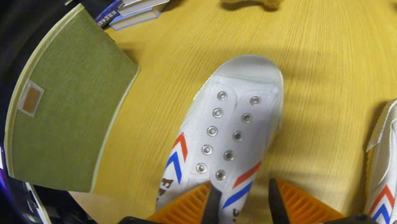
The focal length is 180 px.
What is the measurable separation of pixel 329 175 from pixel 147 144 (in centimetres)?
21.9

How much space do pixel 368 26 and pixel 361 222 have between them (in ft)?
1.095

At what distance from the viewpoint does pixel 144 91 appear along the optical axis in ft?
0.914

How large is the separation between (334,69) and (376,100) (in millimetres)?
71

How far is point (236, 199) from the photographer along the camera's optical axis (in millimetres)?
122

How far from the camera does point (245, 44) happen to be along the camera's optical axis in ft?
0.790

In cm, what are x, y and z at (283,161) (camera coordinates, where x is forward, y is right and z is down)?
(15.8, 8.0, 5.7)

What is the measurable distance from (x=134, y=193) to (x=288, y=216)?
7.89 inches

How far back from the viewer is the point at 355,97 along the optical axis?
0.147 meters

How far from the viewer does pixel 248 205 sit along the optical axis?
15.3 centimetres

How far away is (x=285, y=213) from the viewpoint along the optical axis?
0.085 m

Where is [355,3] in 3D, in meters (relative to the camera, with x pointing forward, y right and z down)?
(0.197, 0.295, -0.265)

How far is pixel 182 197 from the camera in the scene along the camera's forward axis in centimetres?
11.8

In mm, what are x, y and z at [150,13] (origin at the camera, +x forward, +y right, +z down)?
(361, -132, -260)

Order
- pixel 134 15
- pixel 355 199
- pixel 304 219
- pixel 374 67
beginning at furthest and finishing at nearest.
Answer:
pixel 134 15, pixel 374 67, pixel 355 199, pixel 304 219

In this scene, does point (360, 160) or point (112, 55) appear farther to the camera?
point (112, 55)

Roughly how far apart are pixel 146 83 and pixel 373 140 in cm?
31.7

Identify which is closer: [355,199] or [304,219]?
[304,219]

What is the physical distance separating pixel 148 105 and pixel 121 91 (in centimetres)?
6.8

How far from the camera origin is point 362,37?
0.547 ft

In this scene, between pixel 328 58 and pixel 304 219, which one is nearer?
pixel 304 219

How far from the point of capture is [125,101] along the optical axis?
0.289 meters

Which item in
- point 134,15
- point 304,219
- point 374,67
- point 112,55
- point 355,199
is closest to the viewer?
point 304,219
